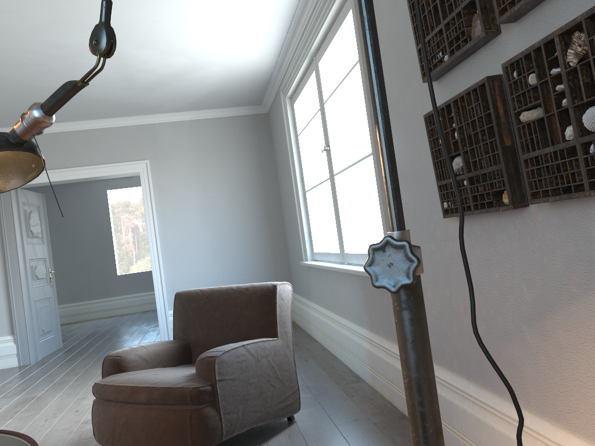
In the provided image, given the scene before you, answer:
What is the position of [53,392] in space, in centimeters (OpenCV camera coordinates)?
(-208, 147, 438)

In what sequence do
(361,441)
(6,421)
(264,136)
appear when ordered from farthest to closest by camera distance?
(264,136), (6,421), (361,441)

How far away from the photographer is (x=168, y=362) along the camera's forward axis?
2.94 m

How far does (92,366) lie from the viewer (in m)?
5.27

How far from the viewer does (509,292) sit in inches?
68.3

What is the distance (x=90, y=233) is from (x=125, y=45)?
21.6ft

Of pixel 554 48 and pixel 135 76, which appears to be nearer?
pixel 554 48

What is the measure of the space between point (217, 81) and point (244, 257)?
2205mm

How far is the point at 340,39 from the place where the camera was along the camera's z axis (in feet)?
12.4

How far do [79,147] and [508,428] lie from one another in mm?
5717

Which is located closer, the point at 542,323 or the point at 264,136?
the point at 542,323

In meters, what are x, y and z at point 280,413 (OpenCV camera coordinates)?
(-0.09, 1.03, 2.74)

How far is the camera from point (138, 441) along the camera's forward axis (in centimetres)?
234

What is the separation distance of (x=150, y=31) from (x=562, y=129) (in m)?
3.41

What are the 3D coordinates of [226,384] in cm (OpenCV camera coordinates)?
(-33, 77, 240)

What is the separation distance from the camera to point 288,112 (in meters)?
5.17

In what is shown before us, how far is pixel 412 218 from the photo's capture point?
2463mm

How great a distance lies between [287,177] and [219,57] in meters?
1.59

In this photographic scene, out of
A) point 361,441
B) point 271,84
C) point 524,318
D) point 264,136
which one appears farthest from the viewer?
point 264,136

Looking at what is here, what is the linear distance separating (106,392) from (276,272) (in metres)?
4.03

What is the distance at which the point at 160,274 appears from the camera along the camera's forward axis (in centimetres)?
621

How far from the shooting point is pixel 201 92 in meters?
5.64

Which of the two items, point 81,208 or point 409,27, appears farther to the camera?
point 81,208
